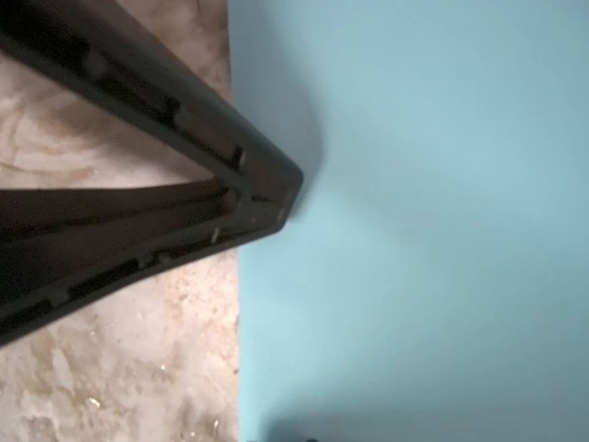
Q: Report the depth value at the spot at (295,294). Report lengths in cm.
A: 9.3 centimeters
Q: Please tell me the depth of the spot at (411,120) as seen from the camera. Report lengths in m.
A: 0.082 meters
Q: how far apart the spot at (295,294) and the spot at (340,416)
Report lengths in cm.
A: 2.9 centimeters
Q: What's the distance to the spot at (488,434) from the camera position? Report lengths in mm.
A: 82 millimeters
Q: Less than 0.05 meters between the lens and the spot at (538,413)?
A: no
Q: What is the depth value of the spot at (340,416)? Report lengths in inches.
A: 3.6 inches
